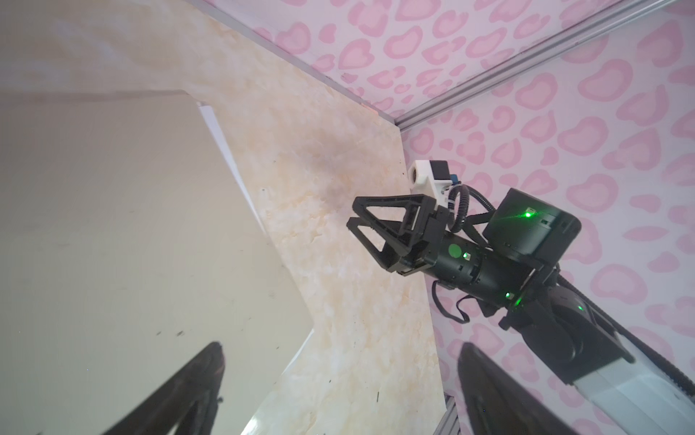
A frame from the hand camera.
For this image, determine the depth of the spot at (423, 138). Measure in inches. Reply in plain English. In camera coordinates, the spot at (423, 138) has a depth of 27.3 in.
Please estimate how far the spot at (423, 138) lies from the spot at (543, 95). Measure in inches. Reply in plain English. The direct distance between the spot at (423, 138) and the spot at (543, 95) works out to 10.5 in.
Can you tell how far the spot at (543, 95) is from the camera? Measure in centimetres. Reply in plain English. From where the picture was taken, the spot at (543, 95) is about 53.2 cm away.
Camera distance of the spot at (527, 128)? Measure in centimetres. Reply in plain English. The spot at (527, 128) has a depth from the camera of 55.0 cm.
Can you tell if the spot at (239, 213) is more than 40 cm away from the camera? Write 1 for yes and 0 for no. 0
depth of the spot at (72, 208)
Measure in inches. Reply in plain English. Looking through the camera, the spot at (72, 208) is about 7.5 in away.
